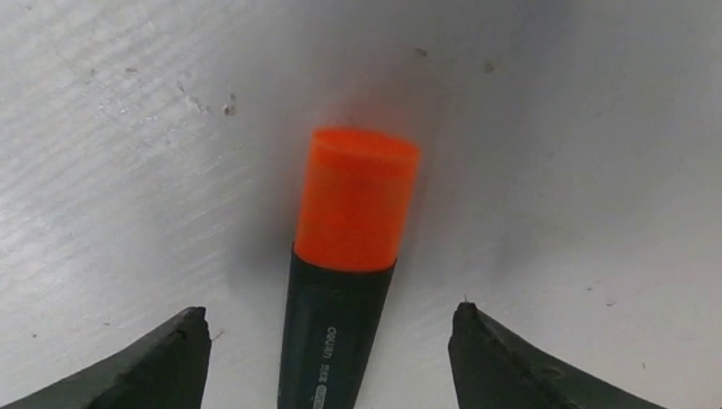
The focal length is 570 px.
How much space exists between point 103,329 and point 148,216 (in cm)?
4.5

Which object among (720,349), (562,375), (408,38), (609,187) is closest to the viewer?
(562,375)

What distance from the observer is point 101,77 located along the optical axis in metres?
0.133

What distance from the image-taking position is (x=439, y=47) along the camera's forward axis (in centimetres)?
13.5

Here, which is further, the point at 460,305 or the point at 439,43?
the point at 460,305

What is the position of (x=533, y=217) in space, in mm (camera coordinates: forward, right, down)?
(158, 47, 4)

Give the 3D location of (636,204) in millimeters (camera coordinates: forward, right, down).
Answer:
(157, 75, 0)

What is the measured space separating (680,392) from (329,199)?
0.481ft

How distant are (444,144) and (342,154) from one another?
3.1 centimetres

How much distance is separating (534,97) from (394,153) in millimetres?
38

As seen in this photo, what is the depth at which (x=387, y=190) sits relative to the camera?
13.4 centimetres

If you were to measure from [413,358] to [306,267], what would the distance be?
5.9 cm

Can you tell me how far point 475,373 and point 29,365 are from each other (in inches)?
5.67

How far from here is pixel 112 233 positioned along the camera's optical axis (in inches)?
6.02

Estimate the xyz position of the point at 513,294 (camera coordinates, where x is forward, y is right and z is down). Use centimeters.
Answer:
(17.0, 4.6, 2.7)

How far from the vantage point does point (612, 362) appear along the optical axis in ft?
0.607

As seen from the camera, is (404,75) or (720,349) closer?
(404,75)

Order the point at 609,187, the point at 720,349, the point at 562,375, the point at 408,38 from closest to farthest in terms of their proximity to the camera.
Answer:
the point at 562,375 < the point at 408,38 < the point at 609,187 < the point at 720,349

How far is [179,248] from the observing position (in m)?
0.156

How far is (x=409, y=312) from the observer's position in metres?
0.171

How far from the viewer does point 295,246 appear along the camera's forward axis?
0.146 m

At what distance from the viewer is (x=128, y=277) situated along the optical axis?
0.160 metres

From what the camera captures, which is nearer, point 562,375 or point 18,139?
point 562,375
